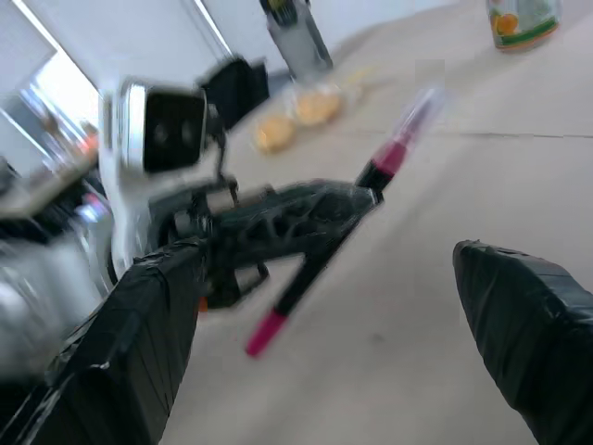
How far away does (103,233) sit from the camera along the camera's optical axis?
19.6cm

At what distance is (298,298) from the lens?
0.596 ft

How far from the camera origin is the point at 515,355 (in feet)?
0.23

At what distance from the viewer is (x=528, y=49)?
35.5 cm

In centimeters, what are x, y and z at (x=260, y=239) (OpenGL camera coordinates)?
(-1.3, -0.7, -15.3)

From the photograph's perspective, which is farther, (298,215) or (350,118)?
(350,118)

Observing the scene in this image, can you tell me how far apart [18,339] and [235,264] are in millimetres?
127

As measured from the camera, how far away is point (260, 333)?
0.645ft

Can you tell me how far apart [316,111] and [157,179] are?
1.170 feet

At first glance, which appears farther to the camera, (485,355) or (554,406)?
(485,355)

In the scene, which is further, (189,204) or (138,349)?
(189,204)

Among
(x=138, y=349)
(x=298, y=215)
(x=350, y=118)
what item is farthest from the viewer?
(x=350, y=118)

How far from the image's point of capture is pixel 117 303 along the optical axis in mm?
65

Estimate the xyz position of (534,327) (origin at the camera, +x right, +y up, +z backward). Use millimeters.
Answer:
(44, -19, -66)

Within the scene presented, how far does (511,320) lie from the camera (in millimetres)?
73

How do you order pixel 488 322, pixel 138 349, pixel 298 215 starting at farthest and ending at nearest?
1. pixel 298 215
2. pixel 488 322
3. pixel 138 349

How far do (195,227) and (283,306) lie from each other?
0.06 metres

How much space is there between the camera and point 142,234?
0.552ft

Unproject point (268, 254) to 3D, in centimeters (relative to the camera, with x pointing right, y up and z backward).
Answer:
(-1.0, -1.3, -15.4)

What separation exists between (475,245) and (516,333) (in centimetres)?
2.7

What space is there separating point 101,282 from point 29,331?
4.4 centimetres

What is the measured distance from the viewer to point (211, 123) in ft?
0.66
